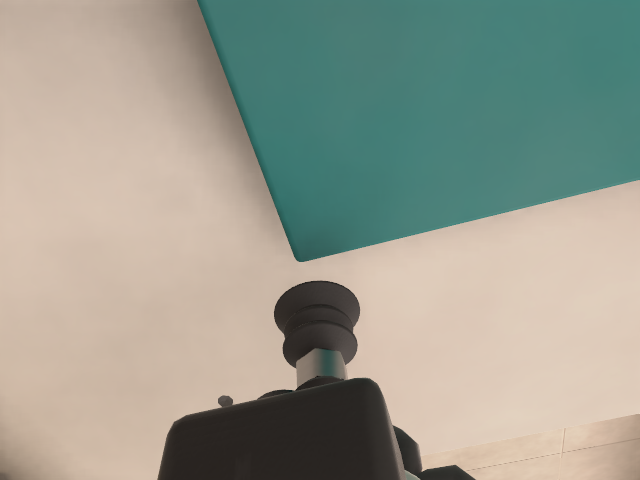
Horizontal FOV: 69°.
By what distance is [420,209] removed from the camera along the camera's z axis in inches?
5.31

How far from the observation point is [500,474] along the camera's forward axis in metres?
1.91

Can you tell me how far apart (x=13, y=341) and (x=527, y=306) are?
223mm

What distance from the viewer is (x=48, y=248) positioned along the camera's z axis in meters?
0.17

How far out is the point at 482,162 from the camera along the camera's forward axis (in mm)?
127

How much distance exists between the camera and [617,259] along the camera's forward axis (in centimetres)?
19.1

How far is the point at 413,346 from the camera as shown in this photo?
0.708 feet

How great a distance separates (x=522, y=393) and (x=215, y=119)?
0.681ft

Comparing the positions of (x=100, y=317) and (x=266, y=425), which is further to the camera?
(x=100, y=317)

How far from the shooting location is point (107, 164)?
15.2 cm

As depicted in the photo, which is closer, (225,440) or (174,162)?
(225,440)

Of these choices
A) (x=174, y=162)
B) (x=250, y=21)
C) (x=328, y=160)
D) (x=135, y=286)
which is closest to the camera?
(x=250, y=21)

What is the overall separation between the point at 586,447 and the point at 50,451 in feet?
6.90

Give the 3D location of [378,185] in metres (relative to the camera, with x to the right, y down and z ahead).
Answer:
(0.016, -0.015, 0.129)

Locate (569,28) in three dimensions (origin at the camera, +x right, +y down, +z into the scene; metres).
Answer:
(0.058, -0.049, 0.108)

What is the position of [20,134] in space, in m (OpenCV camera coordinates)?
(-0.094, -0.033, 0.144)

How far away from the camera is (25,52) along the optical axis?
0.13 meters

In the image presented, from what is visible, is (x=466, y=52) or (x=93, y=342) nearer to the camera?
(x=466, y=52)

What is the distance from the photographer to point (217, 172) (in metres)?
0.16

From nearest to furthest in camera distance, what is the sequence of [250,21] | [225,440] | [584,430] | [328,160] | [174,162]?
[225,440], [250,21], [328,160], [174,162], [584,430]

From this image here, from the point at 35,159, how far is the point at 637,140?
0.18 m

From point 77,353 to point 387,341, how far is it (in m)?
0.14

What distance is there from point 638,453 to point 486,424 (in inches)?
85.01
